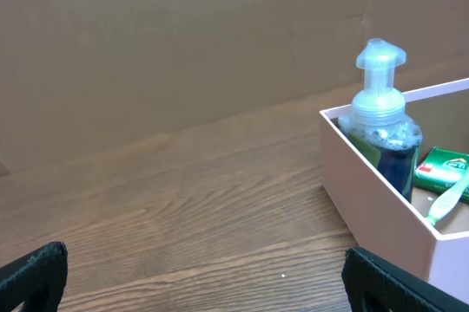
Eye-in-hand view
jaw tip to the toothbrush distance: 287 mm
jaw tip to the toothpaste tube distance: 317 mm
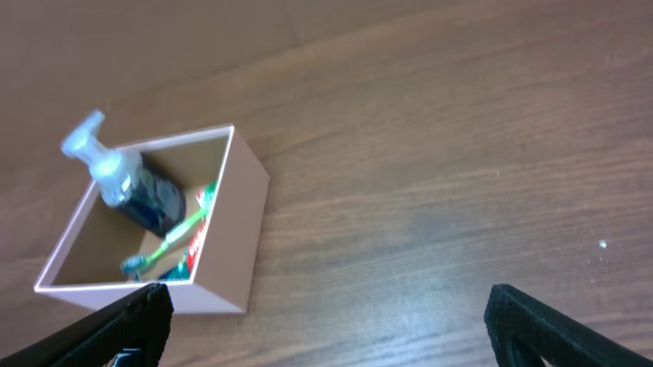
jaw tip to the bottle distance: 370 mm
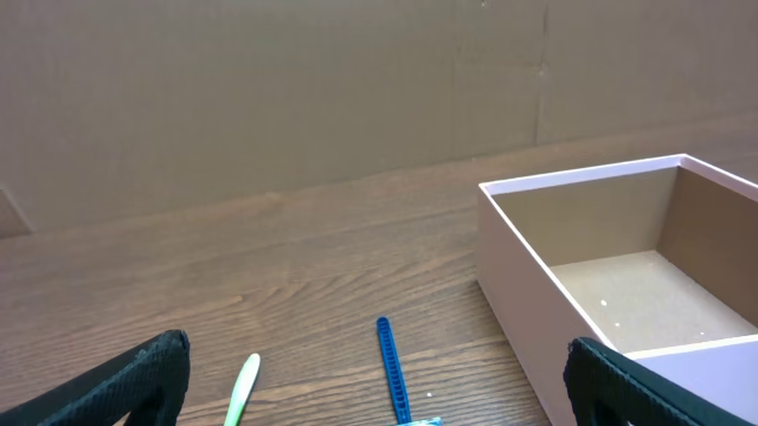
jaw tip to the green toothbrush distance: 246 mm
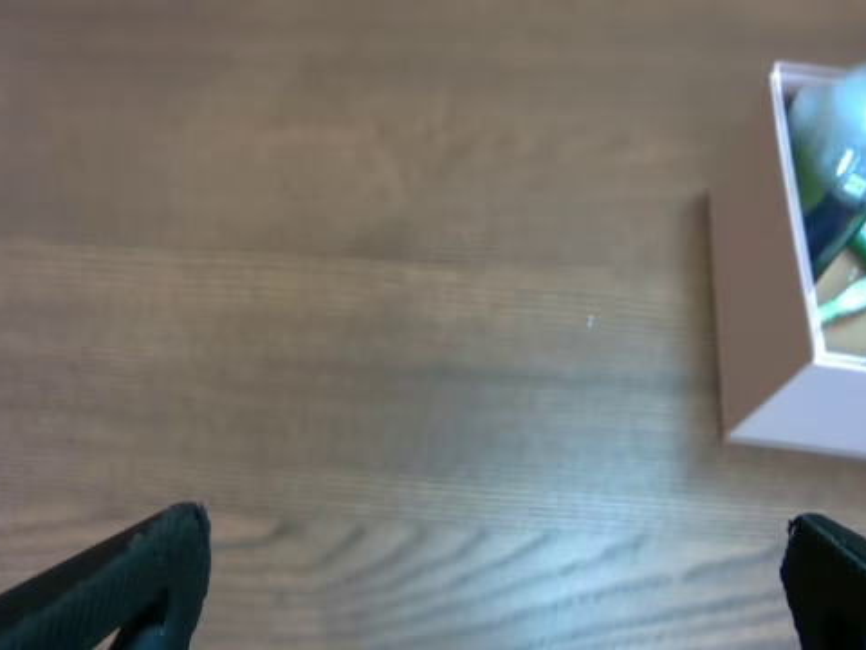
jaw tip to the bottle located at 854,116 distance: 281 mm
